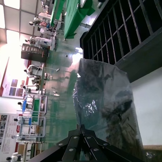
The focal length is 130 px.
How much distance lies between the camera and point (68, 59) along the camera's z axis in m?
4.226

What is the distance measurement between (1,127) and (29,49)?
4479 millimetres

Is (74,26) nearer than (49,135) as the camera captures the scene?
Yes

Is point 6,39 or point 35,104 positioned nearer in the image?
point 35,104

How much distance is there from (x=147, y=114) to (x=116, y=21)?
363mm

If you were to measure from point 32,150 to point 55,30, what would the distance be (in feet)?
17.919

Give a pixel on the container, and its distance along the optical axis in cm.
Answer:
(130,30), 45.2 cm

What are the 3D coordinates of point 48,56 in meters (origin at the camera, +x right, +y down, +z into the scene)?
(-1.953, -1.482, 7.945)

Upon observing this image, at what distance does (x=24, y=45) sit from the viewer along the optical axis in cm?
749.3

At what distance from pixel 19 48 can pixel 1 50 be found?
1.046 m

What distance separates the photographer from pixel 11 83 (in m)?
7.349

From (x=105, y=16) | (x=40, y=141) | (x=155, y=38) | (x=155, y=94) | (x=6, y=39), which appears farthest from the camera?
(x=6, y=39)

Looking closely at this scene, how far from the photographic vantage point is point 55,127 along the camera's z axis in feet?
15.044

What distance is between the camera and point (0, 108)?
22.174ft

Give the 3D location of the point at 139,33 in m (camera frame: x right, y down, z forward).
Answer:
(0.174, -0.142, 0.398)

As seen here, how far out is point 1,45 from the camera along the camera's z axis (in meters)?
7.814

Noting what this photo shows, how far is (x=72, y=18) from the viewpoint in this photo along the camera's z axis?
1732 mm

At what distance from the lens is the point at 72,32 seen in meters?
1.909
